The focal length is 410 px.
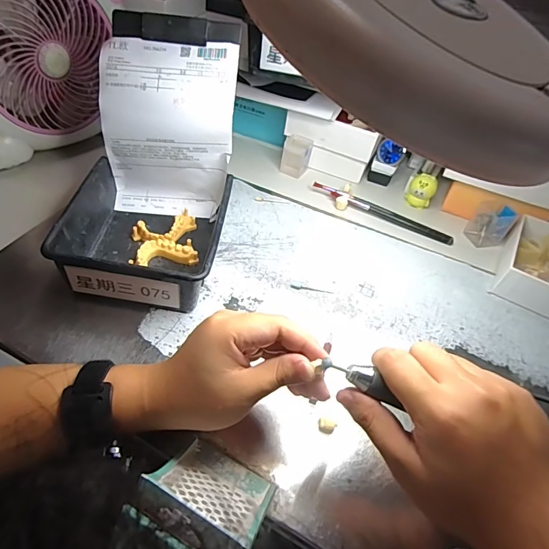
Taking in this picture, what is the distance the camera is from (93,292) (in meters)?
0.40

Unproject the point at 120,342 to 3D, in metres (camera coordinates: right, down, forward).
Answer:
(-0.151, 0.066, 0.382)

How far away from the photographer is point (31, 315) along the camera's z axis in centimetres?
38.8

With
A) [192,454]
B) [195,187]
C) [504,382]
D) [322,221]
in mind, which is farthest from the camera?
[322,221]

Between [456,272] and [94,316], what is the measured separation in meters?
0.42

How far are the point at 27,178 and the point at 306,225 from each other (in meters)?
0.39

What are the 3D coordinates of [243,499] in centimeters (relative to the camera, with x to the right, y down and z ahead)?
(-2.4, 16.2, 29.5)

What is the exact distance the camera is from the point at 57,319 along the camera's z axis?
1.284ft

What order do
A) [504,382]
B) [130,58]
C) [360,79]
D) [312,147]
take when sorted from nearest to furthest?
[360,79] → [504,382] → [130,58] → [312,147]

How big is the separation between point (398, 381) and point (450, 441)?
40mm

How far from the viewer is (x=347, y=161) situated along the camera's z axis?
0.62 m

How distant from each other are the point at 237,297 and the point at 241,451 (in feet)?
0.54

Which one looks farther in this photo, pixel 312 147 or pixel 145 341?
pixel 312 147

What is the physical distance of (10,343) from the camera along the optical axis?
14.36 inches

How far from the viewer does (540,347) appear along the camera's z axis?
1.517ft

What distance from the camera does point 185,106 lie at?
0.44 meters

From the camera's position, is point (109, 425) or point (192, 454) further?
point (192, 454)

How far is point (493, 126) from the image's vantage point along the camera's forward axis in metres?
0.20

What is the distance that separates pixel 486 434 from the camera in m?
0.24

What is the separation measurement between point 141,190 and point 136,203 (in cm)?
1.9

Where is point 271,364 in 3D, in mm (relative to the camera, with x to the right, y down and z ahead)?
(-4, 63, 287)

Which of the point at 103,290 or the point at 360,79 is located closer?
the point at 360,79

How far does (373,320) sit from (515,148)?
257 mm
